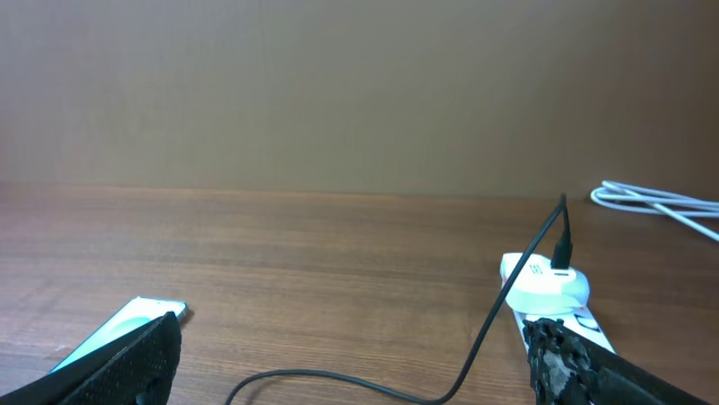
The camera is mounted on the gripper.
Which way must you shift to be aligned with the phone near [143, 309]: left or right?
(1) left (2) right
(1)
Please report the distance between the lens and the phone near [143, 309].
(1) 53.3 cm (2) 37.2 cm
(2)
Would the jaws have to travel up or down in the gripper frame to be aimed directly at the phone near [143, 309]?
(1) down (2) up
(1)
